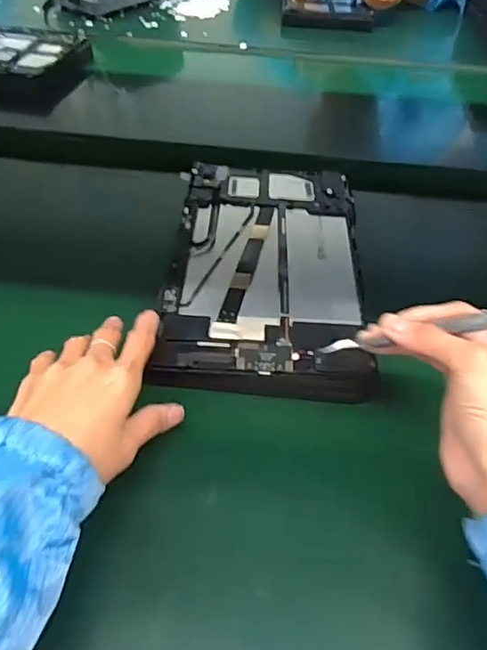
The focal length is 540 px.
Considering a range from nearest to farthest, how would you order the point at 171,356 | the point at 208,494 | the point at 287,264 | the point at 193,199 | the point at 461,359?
the point at 461,359, the point at 208,494, the point at 171,356, the point at 287,264, the point at 193,199

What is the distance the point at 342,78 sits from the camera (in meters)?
1.208

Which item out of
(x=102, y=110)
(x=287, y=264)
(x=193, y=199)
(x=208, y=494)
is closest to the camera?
(x=208, y=494)

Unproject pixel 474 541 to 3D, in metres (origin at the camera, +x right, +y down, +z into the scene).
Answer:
(0.105, 0.096, 0.259)

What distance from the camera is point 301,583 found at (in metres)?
0.326

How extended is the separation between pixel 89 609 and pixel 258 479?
106 mm

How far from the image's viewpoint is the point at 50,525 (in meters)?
0.250

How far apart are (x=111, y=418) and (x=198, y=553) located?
9.3 centimetres

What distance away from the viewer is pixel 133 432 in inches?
12.13

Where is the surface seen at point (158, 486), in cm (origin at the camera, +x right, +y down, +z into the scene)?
(-4.7, 8.7, 32.3)

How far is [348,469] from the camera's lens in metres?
0.342

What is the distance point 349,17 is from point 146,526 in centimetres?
82.3

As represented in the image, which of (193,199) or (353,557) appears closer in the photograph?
(353,557)

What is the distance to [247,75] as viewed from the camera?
1.141 m

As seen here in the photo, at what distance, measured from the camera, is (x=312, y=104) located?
4.045 ft

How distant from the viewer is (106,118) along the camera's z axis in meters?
0.821

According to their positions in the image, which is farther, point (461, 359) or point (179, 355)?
point (179, 355)

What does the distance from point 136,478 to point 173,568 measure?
5.0 cm

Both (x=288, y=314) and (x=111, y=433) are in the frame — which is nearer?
(x=111, y=433)

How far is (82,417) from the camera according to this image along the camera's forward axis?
279 mm

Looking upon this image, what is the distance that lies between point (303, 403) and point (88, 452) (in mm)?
139

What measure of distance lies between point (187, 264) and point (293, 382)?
0.441 feet

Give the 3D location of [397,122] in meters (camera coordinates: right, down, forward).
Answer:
(0.439, -0.576, 1.442)
